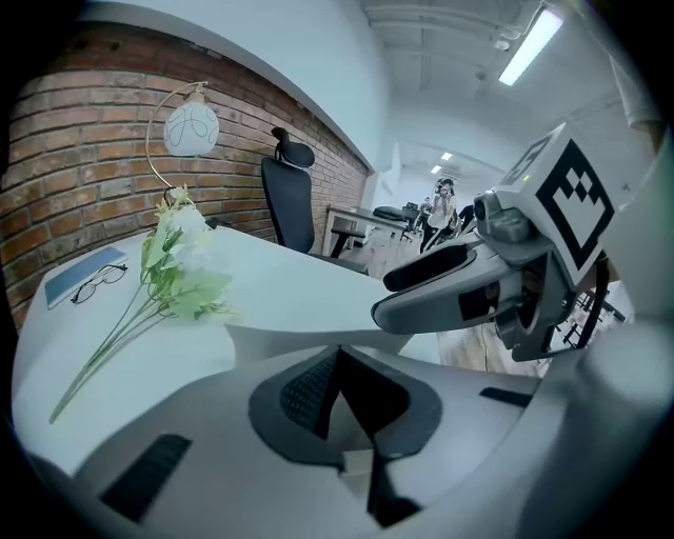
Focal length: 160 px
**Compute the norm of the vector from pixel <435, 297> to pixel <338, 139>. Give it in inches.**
67.4 in

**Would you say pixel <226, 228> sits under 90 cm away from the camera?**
yes

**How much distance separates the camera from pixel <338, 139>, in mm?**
1250 mm

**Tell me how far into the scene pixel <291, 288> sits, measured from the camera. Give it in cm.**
25.1 cm

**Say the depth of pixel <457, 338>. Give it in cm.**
127.1 cm

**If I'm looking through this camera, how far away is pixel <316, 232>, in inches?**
60.8 in

